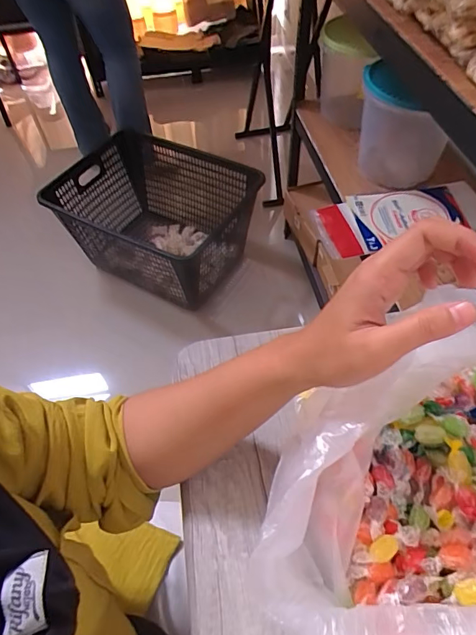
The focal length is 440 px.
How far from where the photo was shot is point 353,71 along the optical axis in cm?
112.1

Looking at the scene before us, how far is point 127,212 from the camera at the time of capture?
1.717 m

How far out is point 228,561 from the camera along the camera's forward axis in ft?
1.049

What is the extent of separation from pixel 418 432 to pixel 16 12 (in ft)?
7.032

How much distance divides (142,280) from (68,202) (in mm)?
367

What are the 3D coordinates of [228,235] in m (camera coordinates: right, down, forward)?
(-0.034, -0.292, 1.570)

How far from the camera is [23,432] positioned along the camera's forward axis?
0.292m

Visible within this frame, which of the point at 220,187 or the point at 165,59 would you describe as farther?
the point at 165,59

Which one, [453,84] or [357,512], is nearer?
[357,512]

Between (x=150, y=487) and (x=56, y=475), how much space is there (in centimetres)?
7.5

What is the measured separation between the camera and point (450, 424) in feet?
1.101

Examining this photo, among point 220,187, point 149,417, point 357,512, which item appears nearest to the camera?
point 357,512

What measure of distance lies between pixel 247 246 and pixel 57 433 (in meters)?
1.300

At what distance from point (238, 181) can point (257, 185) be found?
3.49 inches

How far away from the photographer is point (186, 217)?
1.717 metres

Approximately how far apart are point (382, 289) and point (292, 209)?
1.207 metres

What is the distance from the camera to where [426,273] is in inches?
10.79

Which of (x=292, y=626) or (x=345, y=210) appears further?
(x=345, y=210)

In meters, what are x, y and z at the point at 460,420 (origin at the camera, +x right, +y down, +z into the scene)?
(0.169, 0.078, 0.337)

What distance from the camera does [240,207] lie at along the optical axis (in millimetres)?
1480

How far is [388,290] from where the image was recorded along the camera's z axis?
23.5cm

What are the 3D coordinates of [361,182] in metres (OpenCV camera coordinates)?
(0.336, -0.365, 1.203)

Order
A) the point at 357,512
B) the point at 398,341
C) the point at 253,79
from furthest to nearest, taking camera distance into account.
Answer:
1. the point at 253,79
2. the point at 357,512
3. the point at 398,341
